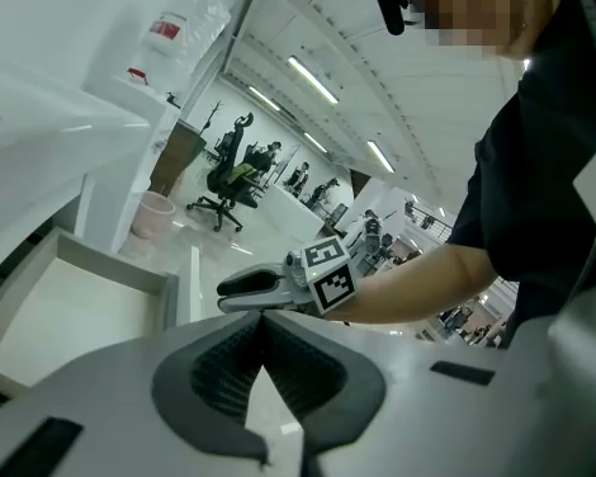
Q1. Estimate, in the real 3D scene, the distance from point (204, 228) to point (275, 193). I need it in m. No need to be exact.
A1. 2.1 meters

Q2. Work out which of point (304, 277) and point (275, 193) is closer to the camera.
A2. Point (304, 277)

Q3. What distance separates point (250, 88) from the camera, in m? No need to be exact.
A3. 4.3 meters

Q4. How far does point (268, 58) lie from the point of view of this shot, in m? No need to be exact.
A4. 3.0 meters

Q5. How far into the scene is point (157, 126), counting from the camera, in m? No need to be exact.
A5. 0.5 meters

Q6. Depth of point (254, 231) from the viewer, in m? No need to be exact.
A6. 2.7 meters

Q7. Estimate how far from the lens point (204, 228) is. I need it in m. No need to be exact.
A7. 1.8 meters

